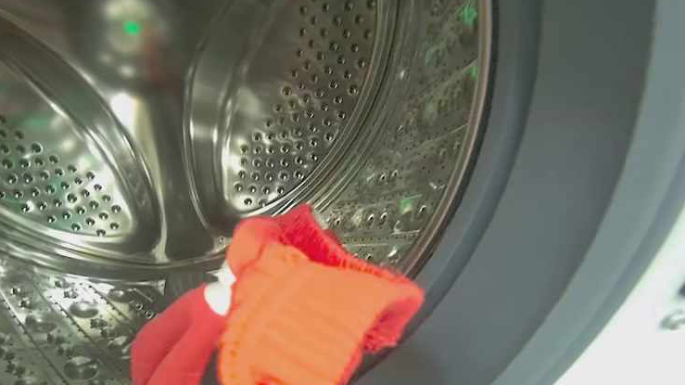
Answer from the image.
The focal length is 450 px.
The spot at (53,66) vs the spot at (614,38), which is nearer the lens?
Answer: the spot at (614,38)
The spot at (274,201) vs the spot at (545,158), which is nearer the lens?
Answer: the spot at (545,158)
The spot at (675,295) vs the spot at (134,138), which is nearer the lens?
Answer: the spot at (675,295)
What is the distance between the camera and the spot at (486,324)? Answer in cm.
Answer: approximately 16.6 cm
